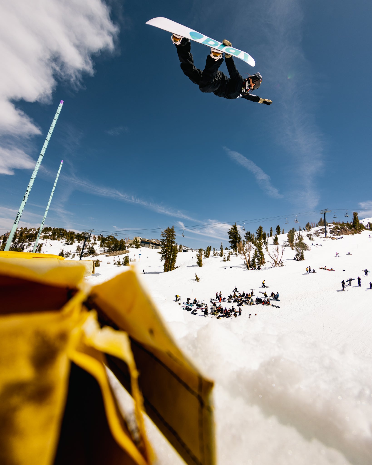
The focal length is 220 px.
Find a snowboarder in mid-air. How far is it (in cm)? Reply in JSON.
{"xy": [216, 75], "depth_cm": 303.3}
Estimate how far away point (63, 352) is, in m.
0.932
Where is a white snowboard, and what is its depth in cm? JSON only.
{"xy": [199, 38], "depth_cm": 281.8}
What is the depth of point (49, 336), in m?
0.936
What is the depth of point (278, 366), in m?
1.404
